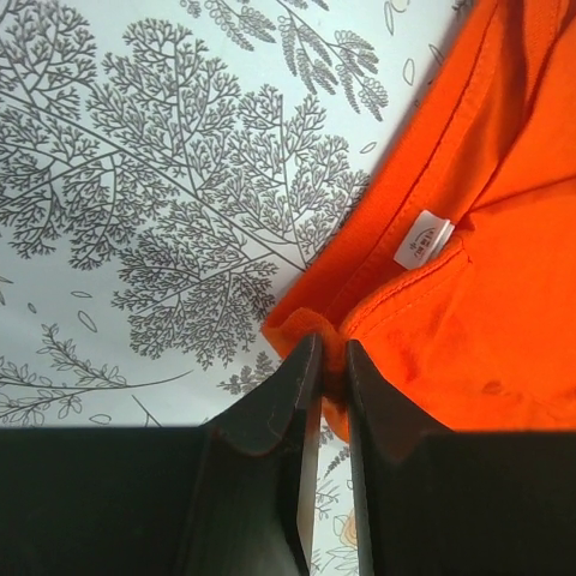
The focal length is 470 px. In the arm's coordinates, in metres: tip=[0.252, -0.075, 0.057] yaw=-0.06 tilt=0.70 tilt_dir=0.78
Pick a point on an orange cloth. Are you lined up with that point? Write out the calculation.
Orange cloth: at (569, 309)
Going straight down, the gripper lands at: (298, 320)
Gap right in the image ≈ 0.169 m
Gap up in the image ≈ -0.033 m (as if seen from straight overhead; perspective puts the point's pixel above the landing spot)
Image right, in the arm's axes = (cos(yaw), sin(yaw)) = (cos(-0.06), sin(-0.06)) = (0.998, -0.060)
Image up, in the arm's axes = (-sin(yaw), cos(yaw)) = (0.060, 0.998)
Move = gap right × image right + gap up × image up = 0.169 × (0.998, -0.060) + (-0.033) × (0.060, 0.998) = (0.167, -0.043) m
Goal = tip + move = (0.252, -0.075) + (0.167, -0.043) = (0.419, -0.118) m
Distance to move = √(0.167² + (-0.043)²) = 0.172 m
Lined up (within 0.02 m)? 0.172 ≥ 0.02, so no
